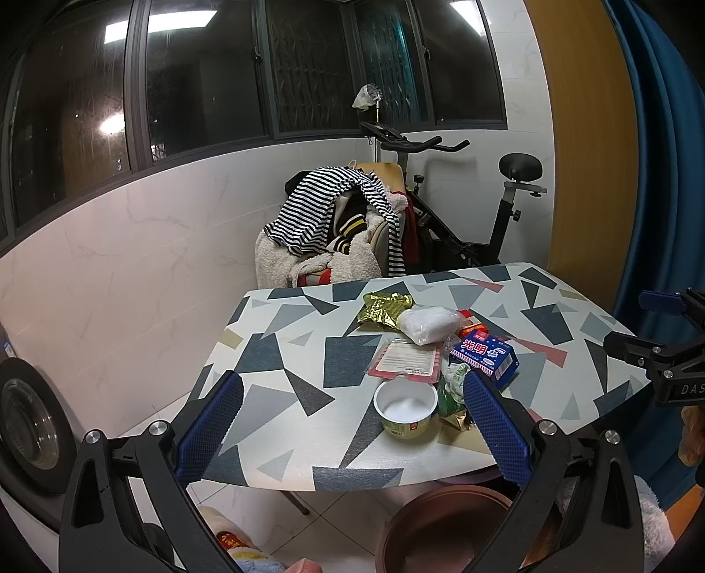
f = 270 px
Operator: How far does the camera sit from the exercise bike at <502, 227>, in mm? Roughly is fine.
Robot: 1075 mm
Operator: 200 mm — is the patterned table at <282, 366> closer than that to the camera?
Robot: nope
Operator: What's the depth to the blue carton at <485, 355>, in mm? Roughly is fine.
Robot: 396 mm
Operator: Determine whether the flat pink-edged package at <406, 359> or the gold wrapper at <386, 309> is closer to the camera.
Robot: the flat pink-edged package
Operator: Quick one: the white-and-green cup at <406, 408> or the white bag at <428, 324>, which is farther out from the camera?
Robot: the white bag
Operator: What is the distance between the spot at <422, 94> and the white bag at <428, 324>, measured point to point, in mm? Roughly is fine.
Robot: 1730 mm
